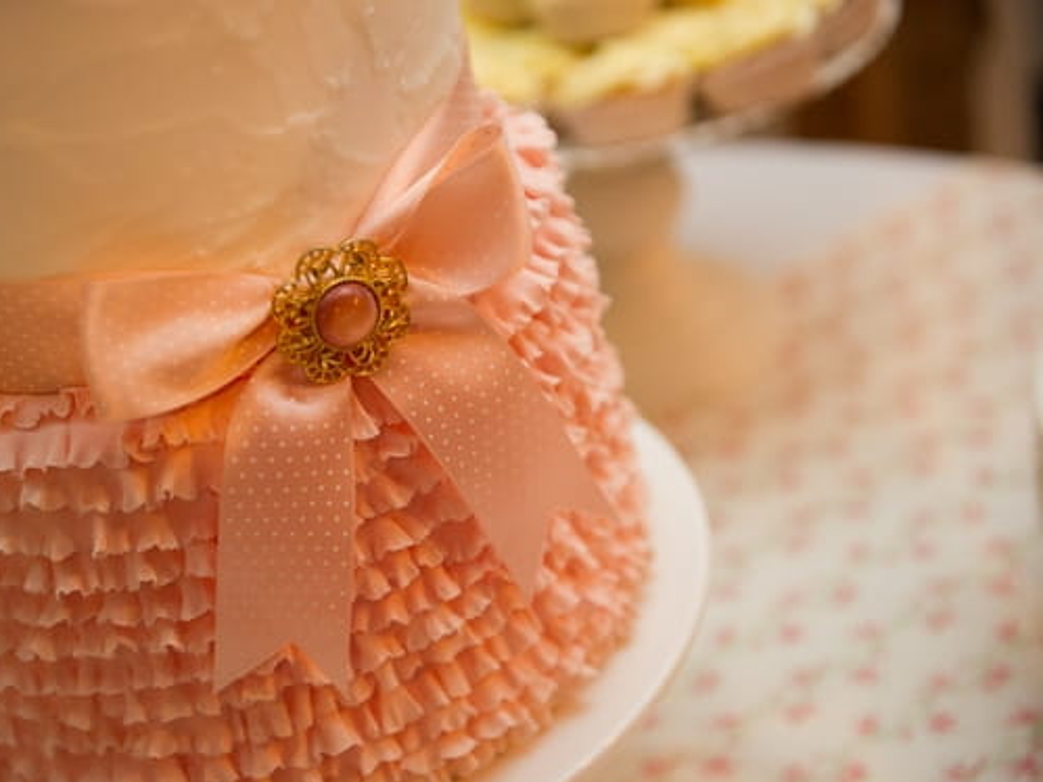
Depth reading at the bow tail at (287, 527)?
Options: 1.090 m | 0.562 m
0.562 m
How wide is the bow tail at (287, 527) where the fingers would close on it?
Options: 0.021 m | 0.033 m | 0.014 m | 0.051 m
0.033 m
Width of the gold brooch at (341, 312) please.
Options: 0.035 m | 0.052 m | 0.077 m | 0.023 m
0.035 m
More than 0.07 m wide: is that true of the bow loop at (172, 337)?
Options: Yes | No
No
